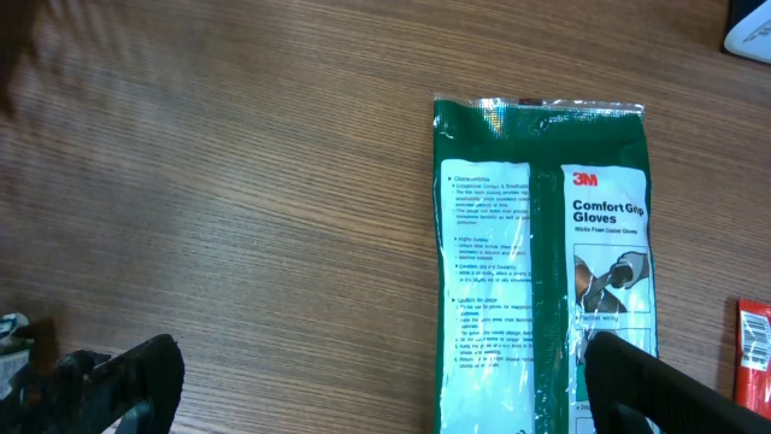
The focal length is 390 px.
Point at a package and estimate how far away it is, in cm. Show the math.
Position in the image: (542, 176)
Opposite edges: (440, 265), (652, 265)
Span in the image = 652 - 440 = 212 px
Physical span ≈ 12.7 cm
Depth = focal length × physical span / span in the image = 390 × 12.7 / 212 = 23.4 cm
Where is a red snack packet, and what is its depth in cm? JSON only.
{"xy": [753, 373], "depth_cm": 23.0}
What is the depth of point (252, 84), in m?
0.241
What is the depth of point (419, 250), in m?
0.235
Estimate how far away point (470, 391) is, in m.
0.211
